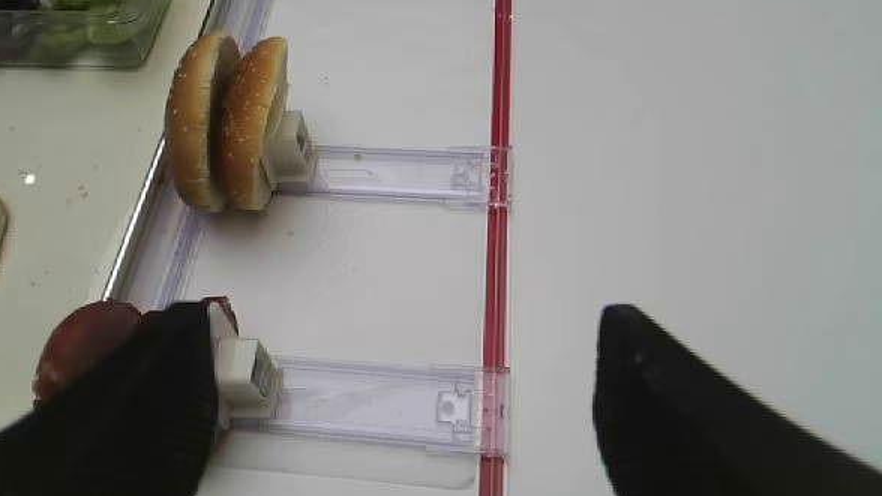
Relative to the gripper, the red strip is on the right.
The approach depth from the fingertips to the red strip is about 23.0 centimetres.
